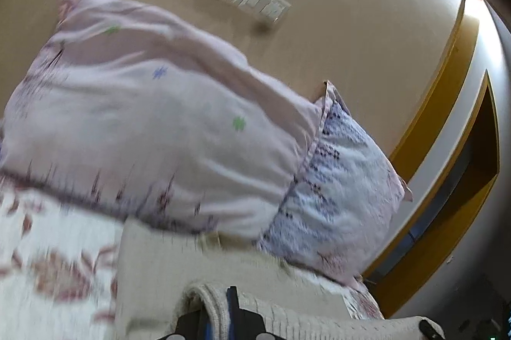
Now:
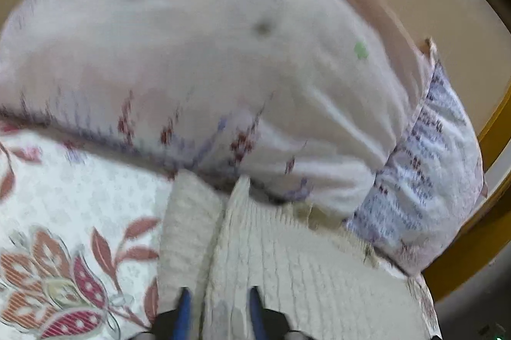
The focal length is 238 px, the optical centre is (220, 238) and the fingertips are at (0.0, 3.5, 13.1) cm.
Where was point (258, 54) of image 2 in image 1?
[167, 144]
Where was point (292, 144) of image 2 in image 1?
[195, 195]
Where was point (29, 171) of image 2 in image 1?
[39, 216]
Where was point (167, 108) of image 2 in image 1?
[118, 181]
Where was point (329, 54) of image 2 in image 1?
[213, 133]
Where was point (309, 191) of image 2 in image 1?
[215, 223]
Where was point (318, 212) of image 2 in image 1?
[225, 238]
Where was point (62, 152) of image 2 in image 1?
[58, 205]
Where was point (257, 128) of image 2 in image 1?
[171, 188]
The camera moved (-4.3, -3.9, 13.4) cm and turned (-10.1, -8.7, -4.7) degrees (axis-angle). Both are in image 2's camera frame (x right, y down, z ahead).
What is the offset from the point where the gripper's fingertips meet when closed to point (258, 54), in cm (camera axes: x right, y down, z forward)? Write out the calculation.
Same point in image 1: (167, 144)
Lens distortion: too large to triangulate
Estimated depth ≈ 13.9 cm
Right of the camera ≈ 2.9 cm
Down from the camera ≈ -14.0 cm
Offset = (right, down, depth) - fingertips = (2.9, -14.0, 13.9) - (0.0, 3.5, 13.1) = (2.9, -17.5, 0.8) cm
Between the fingers? no
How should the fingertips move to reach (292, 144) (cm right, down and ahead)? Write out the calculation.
Same point in image 1: (195, 195)
Lens distortion: too large to triangulate
Estimated depth ≈ 20.5 cm
Right of the camera ≈ 6.8 cm
Down from the camera ≈ -8.9 cm
Offset = (right, down, depth) - fingertips = (6.8, -8.9, 20.5) - (0.0, 3.5, 13.1) = (6.8, -12.4, 7.4) cm
Between the fingers? no
